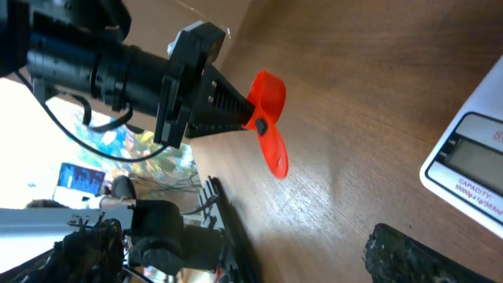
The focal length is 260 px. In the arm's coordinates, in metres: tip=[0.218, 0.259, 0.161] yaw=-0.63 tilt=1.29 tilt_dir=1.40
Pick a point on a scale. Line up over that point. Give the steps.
Scale: pixel (461, 169)
Where the gripper would land: (461, 274)
Gap right in the picture ≈ 0.033 m
Gap up in the picture ≈ 0.060 m
Picture right, in the arm's axes = (cos(yaw), sin(yaw)) = (cos(-0.63), sin(-0.63)) = (0.808, -0.589)
Picture up, in the arm's axes = (-sin(yaw), cos(yaw)) = (0.589, 0.808)
Move = gap right * picture right + gap up * picture up = 0.033 * (0.808, -0.589) + 0.060 * (0.589, 0.808) = (0.062, 0.029) m
Goal = tip + move = (0.218, 0.259) + (0.062, 0.029) = (0.280, 0.288) m
Distance to move = sqrt(0.062^2 + 0.029^2) = 0.068 m
Lined up before the move (within 0.02 m)? 0.068 >= 0.02, so no
